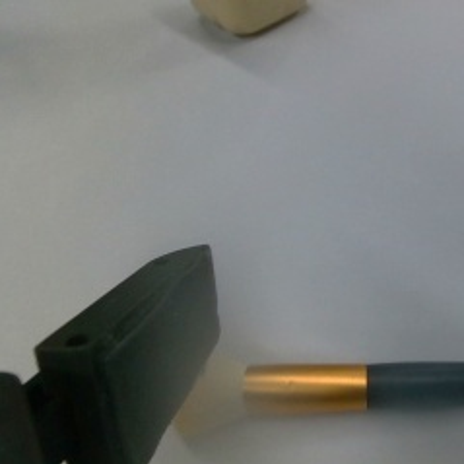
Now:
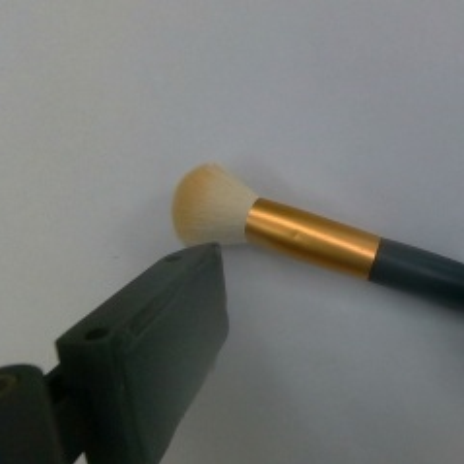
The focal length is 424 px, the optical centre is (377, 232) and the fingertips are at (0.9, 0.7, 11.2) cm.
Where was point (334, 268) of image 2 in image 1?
[333, 407]
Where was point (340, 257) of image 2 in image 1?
[335, 393]
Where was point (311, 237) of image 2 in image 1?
[304, 384]
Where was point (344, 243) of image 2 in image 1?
[335, 379]
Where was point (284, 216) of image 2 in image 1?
[275, 373]
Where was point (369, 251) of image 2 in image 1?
[360, 378]
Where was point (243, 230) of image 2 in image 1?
[242, 398]
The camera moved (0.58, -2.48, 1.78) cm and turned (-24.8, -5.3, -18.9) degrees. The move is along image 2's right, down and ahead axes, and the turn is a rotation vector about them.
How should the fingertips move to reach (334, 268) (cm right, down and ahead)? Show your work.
Same point in image 1: (333, 407)
Lens distortion: small
Corrected for the turn = (333, 407) rotated by (24.8, 5.3, 18.9) degrees = (353, 202)
Shift in y = 202 - 268 = -66 px
Pixels from centre = 202 - 232 = -30 px
Depth = (focal length * move down - pixels from centre * move ahead) / shift = (424 * (-2.48) - (-30) * 1.78) / (-66) = (-1051.52 - (-53.4)) / (-66) = -998.12 / (-66) = 15.1 cm
Right of the camera = (x - centre x) * depth / focal length = (334 - 377) * 15.1 / 424 = -1.5 cm
Down from the camera = (y - centre y) * depth / focal length = (268 - 232) * 15.1 / 424 = 1.3 cm
From the fingertips = (right, down, depth) - fingertips = (-1.5, 1.3, 15.1) - (0.9, 0.7, 11.2) = (-2.4, 0.6, 3.9) cm
Between the fingers? no
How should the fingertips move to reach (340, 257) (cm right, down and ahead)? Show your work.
Same point in image 1: (335, 393)
Lens distortion: small
Corrected for the turn = (335, 393) rotated by (24.8, 5.3, 18.9) degrees = (358, 191)
Shift in y = 191 - 257 = -66 px
Pixels from centre = 191 - 232 = -41 px
Depth = (focal length * move down - pixels from centre * move ahead) / shift = (424 * (-2.48) - (-41) * 1.78) / (-66) = (-1051.52 - (-72.98)) / (-66) = -978.54 / (-66) = 14.8 cm
Right of the camera = (x - centre x) * depth / focal length = (340 - 377) * 14.8 / 424 = -1.3 cm
Down from the camera = (y - centre y) * depth / focal length = (257 - 232) * 14.8 / 424 = 0.9 cm
From the fingertips = (right, down, depth) - fingertips = (-1.3, 0.9, 14.8) - (0.9, 0.7, 11.2) = (-2.2, 0.2, 3.6) cm
Between the fingers? no
